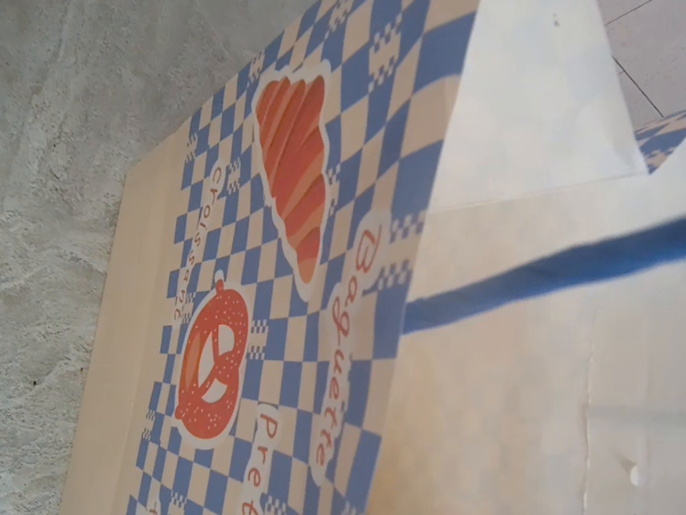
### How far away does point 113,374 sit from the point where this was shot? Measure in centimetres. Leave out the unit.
25.3

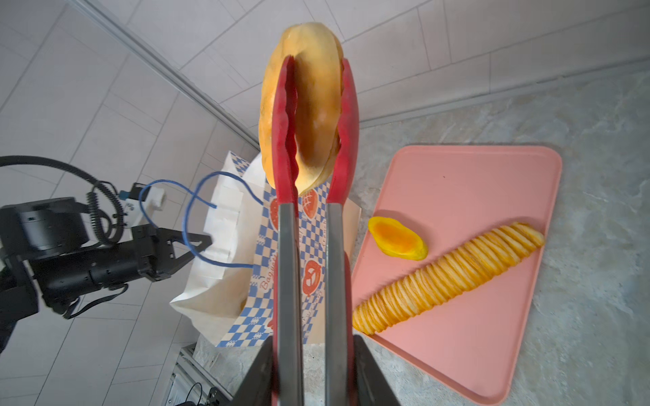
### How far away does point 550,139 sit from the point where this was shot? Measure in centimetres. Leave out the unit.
37.1

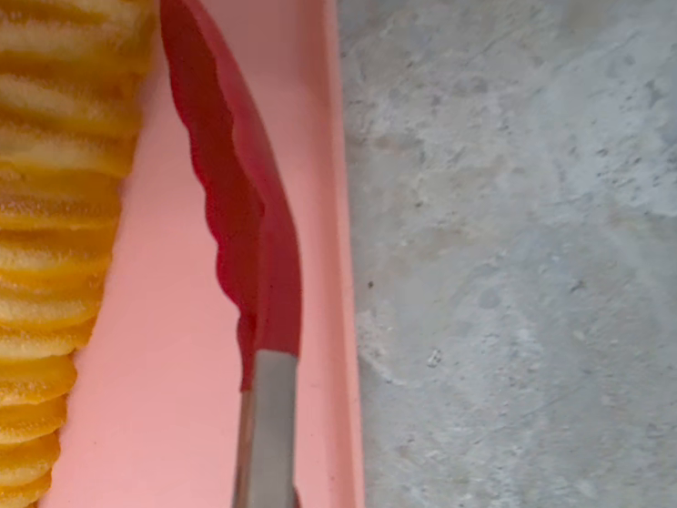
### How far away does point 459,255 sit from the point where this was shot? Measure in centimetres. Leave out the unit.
19.6

